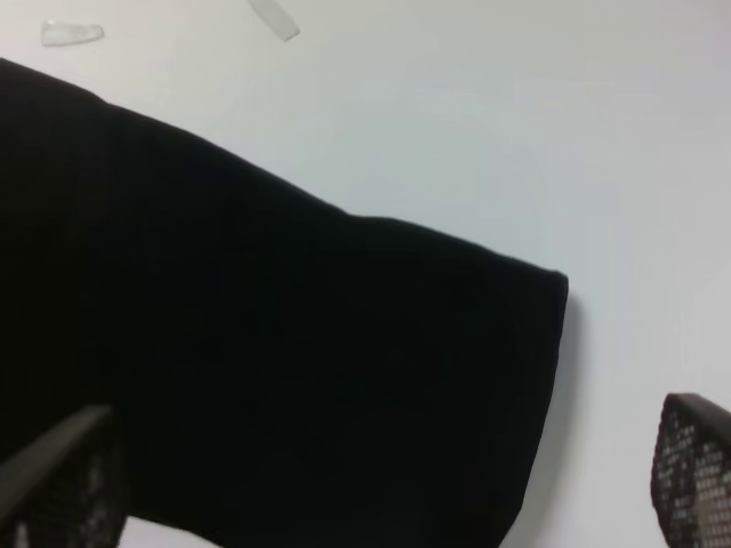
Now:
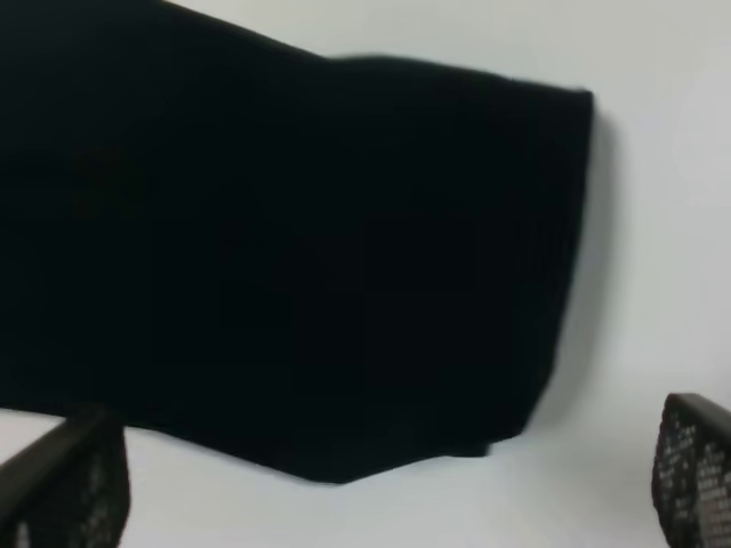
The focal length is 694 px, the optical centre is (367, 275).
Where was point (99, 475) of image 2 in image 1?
on the gripper
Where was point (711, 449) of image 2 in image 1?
on the gripper
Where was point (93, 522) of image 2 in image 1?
on the gripper
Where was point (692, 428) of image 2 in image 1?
on the gripper
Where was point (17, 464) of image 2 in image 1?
on the gripper
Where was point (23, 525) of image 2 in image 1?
on the gripper
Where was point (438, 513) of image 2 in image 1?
out of view
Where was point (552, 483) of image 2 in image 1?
out of view
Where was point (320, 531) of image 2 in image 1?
out of view
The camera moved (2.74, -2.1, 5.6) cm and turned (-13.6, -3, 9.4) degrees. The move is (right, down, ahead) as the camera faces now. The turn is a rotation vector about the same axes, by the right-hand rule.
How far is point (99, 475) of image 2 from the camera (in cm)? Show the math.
In image 1: it moves with the camera, so can't triangulate
Estimated depth ≈ 11.6 cm
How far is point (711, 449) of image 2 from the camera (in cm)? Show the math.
In image 1: it moves with the camera, so can't triangulate
Estimated depth ≈ 11.0 cm
